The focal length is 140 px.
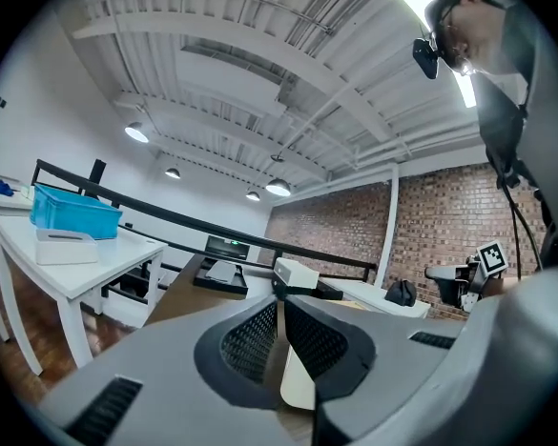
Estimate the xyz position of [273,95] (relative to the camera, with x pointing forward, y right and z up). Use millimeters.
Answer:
(1386, -80, 1536)

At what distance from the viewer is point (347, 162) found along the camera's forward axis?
227.1 centimetres

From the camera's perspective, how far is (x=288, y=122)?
1.956m

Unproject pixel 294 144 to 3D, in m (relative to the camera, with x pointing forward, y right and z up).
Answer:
(2.660, 0.301, 1.588)

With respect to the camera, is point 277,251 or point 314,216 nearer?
point 277,251

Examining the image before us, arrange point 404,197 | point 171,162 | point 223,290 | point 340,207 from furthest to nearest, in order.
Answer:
point 171,162 > point 340,207 > point 404,197 > point 223,290

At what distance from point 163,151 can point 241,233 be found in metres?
5.353

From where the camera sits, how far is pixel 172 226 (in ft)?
12.352

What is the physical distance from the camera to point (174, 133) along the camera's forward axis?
3088mm

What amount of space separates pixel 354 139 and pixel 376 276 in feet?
6.999

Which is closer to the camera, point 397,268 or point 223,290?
point 223,290

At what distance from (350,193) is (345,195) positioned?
0.112 metres

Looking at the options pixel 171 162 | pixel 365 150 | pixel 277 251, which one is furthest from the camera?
pixel 171 162

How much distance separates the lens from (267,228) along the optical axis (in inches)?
219.19

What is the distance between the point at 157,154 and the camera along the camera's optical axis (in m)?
3.890

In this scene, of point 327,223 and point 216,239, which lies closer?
point 327,223

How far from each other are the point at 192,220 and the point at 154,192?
471.7cm

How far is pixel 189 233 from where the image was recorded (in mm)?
4044

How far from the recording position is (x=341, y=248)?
7.773 ft

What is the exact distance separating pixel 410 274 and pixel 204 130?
4.521 meters

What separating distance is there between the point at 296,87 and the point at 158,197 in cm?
502.3

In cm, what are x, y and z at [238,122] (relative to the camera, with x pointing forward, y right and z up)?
(241.3, -79.6, 196.1)

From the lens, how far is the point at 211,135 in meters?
2.983
